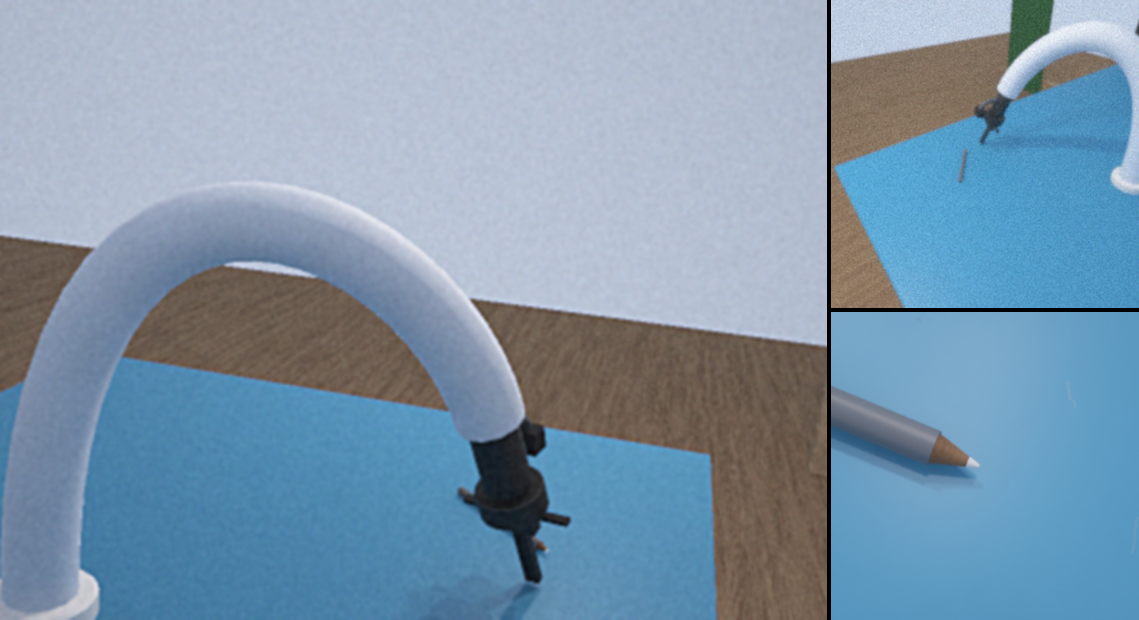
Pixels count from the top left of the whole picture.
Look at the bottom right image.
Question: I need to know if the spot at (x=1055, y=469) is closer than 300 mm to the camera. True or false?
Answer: true

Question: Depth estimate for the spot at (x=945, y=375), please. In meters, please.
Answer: 0.132 m

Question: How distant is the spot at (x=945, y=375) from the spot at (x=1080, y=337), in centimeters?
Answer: 4.6 cm

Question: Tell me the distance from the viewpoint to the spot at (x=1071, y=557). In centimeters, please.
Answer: 12.0 cm

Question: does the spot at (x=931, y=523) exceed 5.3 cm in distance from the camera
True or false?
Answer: true

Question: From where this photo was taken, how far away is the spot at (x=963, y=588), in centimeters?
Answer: 11.3 cm

